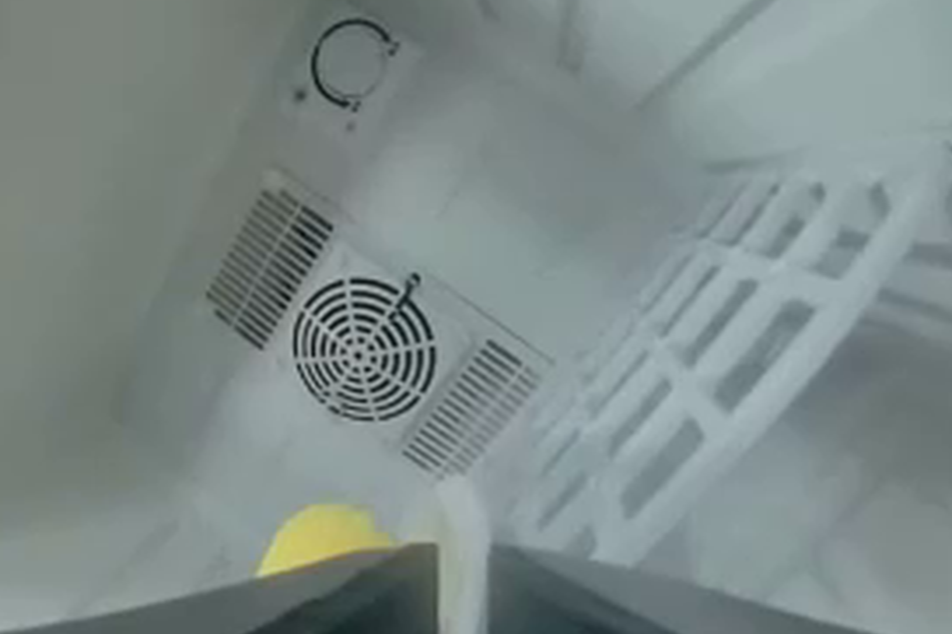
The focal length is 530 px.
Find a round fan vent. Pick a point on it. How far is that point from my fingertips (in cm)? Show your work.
Where the fingertips would meet: at (422, 533), depth ≈ 10.7 cm
Round fan vent: at (358, 334), depth ≈ 28.1 cm
Ahead = object depth - fingertip depth = 28.1 - 10.7 = 17.4 cm
Right of the fingertips ≈ -4.5 cm
Down from the fingertips ≈ -2.6 cm
Straight-line distance = √(ahead² + right² + down²) = √(17.4² + (-4.5)² + (-2.6)²) = 18.2 cm
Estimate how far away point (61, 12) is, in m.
0.142
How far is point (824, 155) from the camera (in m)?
0.122
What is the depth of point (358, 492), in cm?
30.2
